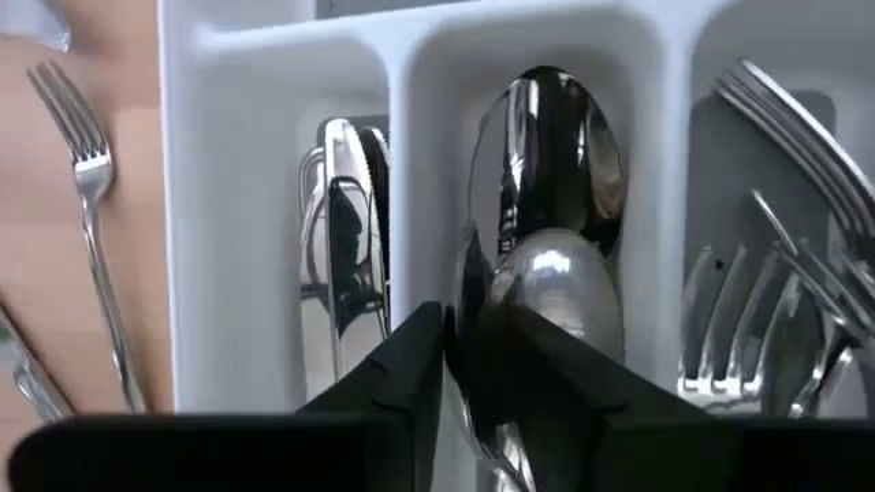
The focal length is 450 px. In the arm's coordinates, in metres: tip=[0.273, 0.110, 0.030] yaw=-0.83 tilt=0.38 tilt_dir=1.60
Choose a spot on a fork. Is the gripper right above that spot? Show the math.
Fork: at (89, 205)
Where the gripper would land: (479, 320)
Gap right in the image ~ -0.174 m
Gap up in the image ~ 0.025 m
Image right, in the arm's axes = (cos(yaw), sin(yaw)) = (cos(-0.83), sin(-0.83)) = (0.675, -0.738)
Image up, in the arm's axes = (-sin(yaw), cos(yaw)) = (0.738, 0.675)
Move = gap right * image right + gap up * image up = -0.174 * (0.675, -0.738) + 0.025 * (0.738, 0.675) = (-0.099, 0.145) m
New position = tip + move = (0.273, 0.110) + (-0.099, 0.145) = (0.174, 0.255) m
Length of the move = sqrt((-0.099)**2 + 0.145**2) = 0.176 m
Lined up (within 0.02 m)? 0.176 >= 0.02, so no
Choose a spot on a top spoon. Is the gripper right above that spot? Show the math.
Top spoon: at (555, 286)
Where the gripper would land: (479, 320)
Gap right in the image ~ 0.019 m
Gap up in the image ~ 0.010 m
Image right, in the arm's axes = (cos(yaw), sin(yaw)) = (cos(-0.83), sin(-0.83)) = (0.675, -0.738)
Image up, in the arm's axes = (-sin(yaw), cos(yaw)) = (0.738, 0.675)
Move = gap right * image right + gap up * image up = 0.019 * (0.675, -0.738) + 0.010 * (0.738, 0.675) = (0.020, -0.007) m
New position = tip + move = (0.273, 0.110) + (0.020, -0.007) = (0.293, 0.103) m
Length of the move = sqrt(0.020**2 + (-0.007)**2) = 0.021 m
Lined up (within 0.02 m)? 0.021 >= 0.02, so no
